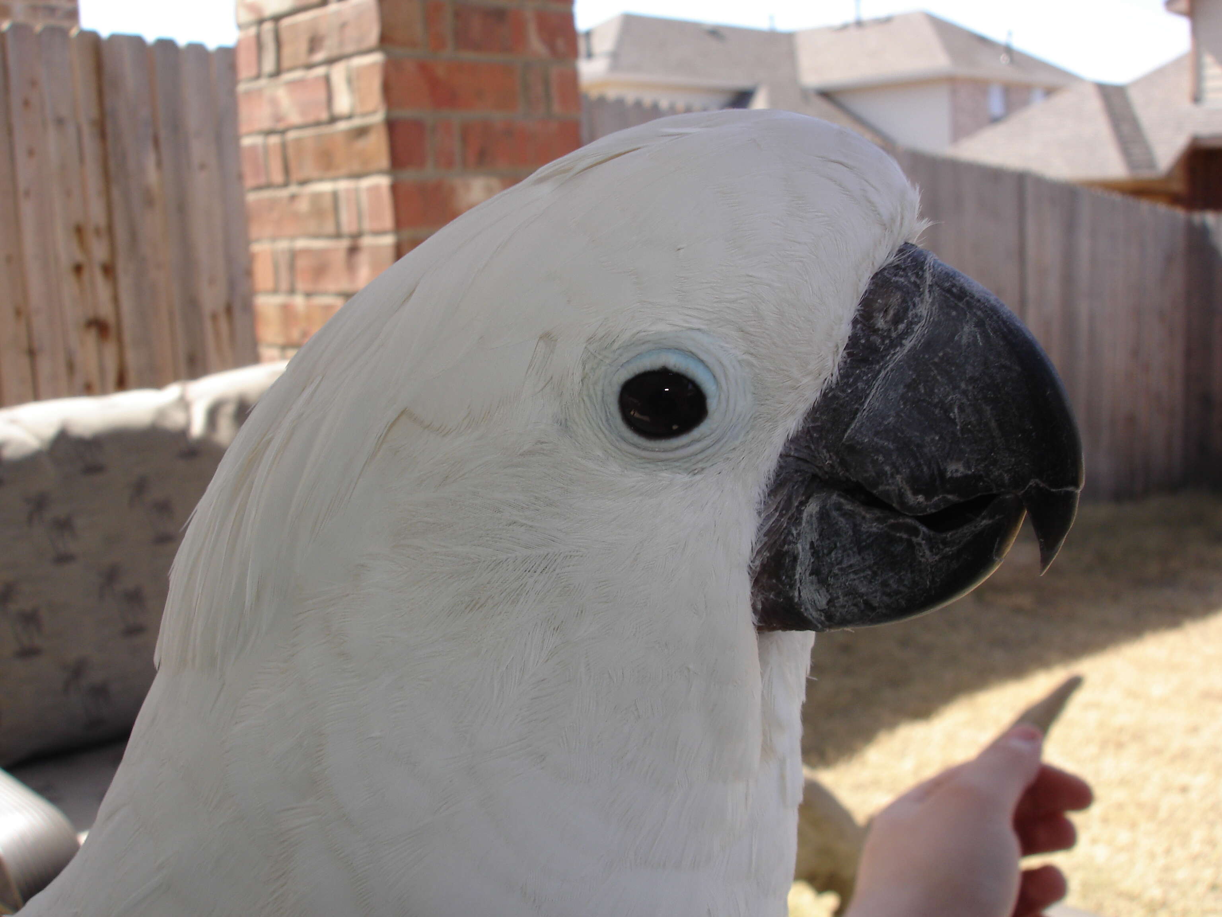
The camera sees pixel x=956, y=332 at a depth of 6 ft.
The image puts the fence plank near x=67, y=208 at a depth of 12 ft.
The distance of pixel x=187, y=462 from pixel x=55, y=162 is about 4 ft.
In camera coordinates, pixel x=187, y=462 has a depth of 10 ft.
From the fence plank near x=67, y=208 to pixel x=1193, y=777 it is 11 ft.
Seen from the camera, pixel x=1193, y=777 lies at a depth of 12 ft.
